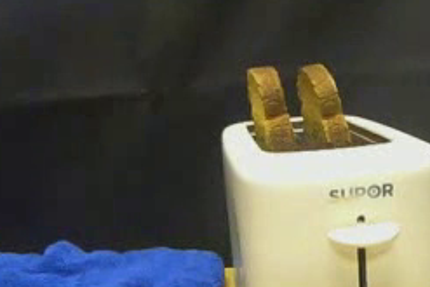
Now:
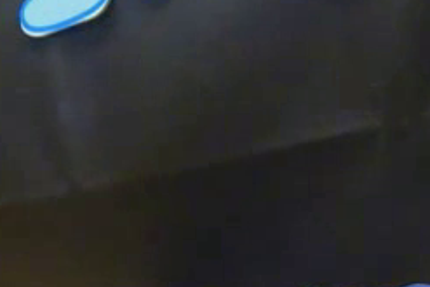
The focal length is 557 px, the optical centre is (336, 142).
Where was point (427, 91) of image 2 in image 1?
[189, 67]
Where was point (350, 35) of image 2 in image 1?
[128, 6]
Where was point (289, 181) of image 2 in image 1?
[51, 137]
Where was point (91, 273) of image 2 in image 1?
out of view
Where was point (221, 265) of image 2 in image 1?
out of view
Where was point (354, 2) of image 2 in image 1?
out of view
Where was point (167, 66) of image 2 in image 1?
out of view
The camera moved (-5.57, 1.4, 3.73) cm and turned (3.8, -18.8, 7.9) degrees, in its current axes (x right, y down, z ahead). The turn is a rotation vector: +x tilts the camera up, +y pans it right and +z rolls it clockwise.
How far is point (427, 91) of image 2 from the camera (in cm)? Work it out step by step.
Same point in image 1: (189, 67)
Lens distortion: too large to triangulate
Estimated depth: about 48.7 cm
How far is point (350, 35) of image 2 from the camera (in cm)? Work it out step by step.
Same point in image 1: (128, 6)
Lens distortion: too large to triangulate
Estimated depth: about 48.3 cm
